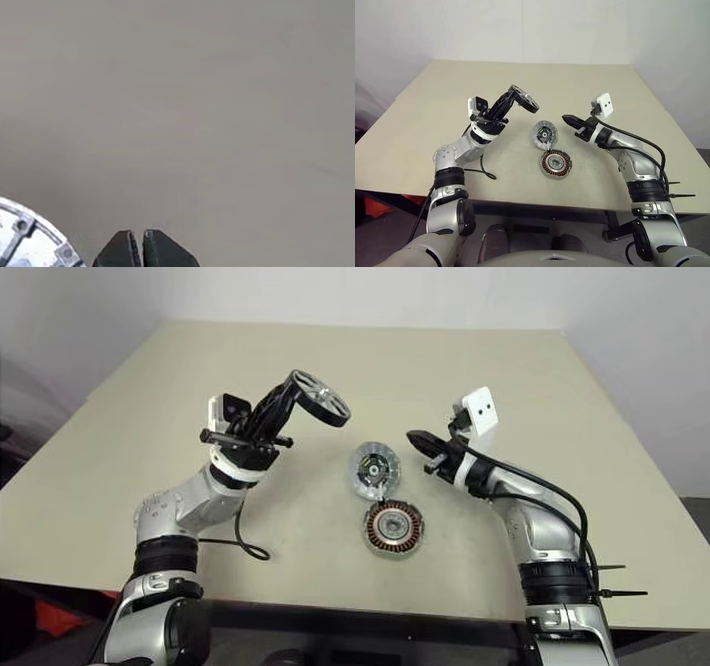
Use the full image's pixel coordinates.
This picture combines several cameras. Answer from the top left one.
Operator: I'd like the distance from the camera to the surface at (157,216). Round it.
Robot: 26 cm
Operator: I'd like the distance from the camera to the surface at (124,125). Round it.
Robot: 33 cm
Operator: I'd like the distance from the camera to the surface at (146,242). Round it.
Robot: 9 cm
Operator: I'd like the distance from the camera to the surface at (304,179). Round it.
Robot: 29 cm
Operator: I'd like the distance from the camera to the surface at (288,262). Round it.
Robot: 24 cm
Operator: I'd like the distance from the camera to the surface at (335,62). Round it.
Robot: 39 cm
